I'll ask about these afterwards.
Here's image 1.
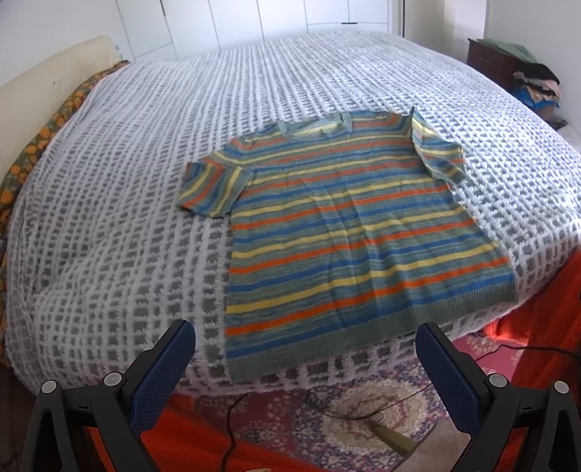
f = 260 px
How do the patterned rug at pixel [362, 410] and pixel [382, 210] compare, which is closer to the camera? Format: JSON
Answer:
{"result": "pixel [382, 210]"}
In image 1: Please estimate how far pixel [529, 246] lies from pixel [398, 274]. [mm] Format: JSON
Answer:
{"result_mm": 217}
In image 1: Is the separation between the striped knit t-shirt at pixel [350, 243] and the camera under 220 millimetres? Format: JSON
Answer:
{"result": false}
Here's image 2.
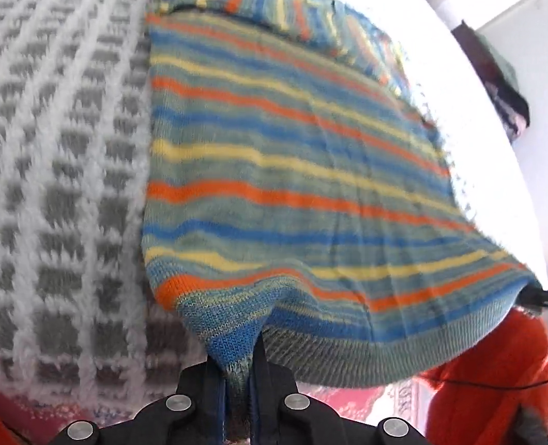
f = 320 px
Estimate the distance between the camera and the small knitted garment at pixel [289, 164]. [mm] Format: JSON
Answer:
{"result_mm": 219}
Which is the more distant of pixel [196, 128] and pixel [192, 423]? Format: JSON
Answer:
{"result": "pixel [196, 128]"}
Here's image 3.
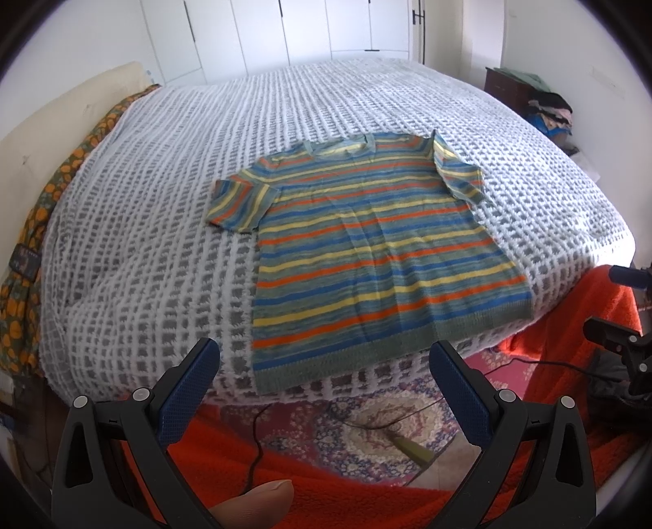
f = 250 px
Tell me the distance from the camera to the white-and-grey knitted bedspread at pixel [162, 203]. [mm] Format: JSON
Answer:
{"result_mm": 472}
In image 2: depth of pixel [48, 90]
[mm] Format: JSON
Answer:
{"result_mm": 157}
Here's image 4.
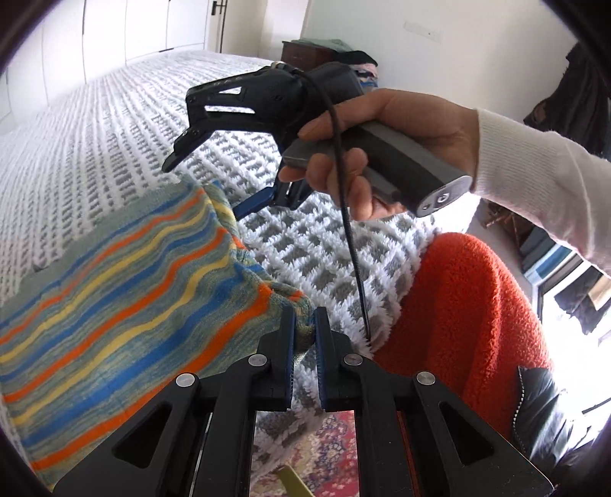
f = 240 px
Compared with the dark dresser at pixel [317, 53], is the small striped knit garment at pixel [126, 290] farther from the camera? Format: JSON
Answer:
{"result": false}
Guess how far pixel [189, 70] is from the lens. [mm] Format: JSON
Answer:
{"result_mm": 584}
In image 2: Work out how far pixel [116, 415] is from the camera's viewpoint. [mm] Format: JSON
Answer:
{"result_mm": 126}
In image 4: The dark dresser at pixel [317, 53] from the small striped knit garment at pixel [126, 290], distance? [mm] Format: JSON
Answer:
{"result_mm": 1907}
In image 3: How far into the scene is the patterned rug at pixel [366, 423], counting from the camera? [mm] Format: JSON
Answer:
{"result_mm": 571}
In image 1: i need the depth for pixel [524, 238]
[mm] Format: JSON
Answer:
{"result_mm": 268}
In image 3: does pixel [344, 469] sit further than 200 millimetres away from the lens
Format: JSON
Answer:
{"result": true}
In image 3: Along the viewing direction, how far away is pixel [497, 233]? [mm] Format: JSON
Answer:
{"result_mm": 314}
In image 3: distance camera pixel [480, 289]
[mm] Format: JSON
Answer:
{"result_mm": 263}
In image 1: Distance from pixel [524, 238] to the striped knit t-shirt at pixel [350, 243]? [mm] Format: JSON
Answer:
{"result_mm": 266}
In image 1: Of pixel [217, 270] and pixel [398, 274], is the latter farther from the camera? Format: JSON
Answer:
{"result": false}
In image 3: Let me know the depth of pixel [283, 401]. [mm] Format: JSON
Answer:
{"result_mm": 268}
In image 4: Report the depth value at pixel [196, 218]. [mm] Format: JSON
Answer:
{"result_mm": 219}
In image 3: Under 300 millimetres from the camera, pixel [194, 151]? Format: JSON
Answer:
{"result": false}
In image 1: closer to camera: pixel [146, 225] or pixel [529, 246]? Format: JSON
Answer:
{"result": "pixel [529, 246]"}
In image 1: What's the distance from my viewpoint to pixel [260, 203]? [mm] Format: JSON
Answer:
{"result_mm": 399}
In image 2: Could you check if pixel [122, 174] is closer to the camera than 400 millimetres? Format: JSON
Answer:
{"result": true}
